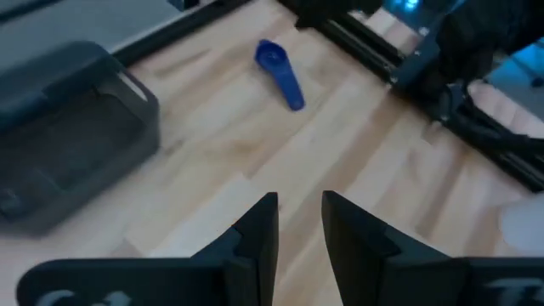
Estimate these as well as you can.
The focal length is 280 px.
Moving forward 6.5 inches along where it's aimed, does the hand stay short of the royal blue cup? Yes
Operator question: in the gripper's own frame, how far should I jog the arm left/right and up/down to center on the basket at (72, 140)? 10.4 inches to the left, 1.7 inches down
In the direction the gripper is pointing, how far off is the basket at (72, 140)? About 9.0 inches
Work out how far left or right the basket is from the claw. 10.4 inches to the left
